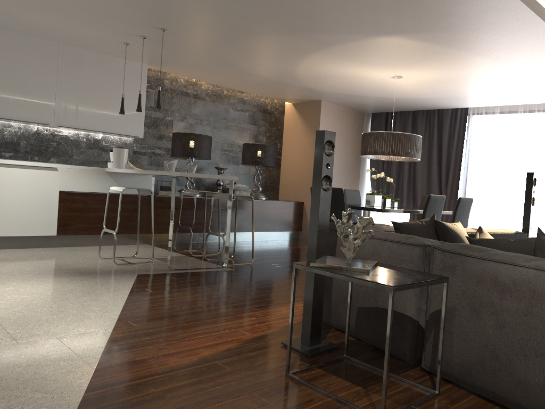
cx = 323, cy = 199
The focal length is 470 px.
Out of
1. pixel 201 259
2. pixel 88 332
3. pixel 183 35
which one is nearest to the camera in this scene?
pixel 88 332

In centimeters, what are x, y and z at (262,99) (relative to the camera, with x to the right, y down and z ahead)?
(-112, -183, 851)

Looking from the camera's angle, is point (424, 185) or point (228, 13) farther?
point (424, 185)

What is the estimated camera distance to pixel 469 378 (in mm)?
2223

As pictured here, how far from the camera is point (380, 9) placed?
3995mm

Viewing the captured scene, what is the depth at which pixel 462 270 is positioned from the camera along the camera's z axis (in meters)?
2.29

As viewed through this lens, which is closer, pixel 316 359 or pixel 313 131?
pixel 316 359

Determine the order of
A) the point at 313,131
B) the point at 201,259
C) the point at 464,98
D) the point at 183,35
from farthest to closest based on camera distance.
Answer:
the point at 313,131
the point at 464,98
the point at 201,259
the point at 183,35

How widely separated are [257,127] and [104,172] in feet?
10.4

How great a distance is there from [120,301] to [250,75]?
4.23 metres

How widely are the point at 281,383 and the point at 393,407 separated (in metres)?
0.53

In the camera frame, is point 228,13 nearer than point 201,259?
Yes

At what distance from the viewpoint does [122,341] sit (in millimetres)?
2625

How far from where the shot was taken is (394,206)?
6.35 metres

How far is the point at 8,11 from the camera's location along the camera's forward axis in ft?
15.7

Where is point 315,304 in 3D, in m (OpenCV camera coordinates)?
(-0.05, 0.61, 2.72)

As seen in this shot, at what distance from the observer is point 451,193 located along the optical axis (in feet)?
27.6

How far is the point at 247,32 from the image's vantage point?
191 inches

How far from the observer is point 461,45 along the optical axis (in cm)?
478

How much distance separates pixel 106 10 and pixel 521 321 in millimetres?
4539

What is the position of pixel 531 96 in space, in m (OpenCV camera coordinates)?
(3.00, -1.50, 6.77)

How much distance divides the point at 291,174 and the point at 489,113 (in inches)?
145

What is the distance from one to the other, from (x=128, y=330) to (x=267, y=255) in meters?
3.44
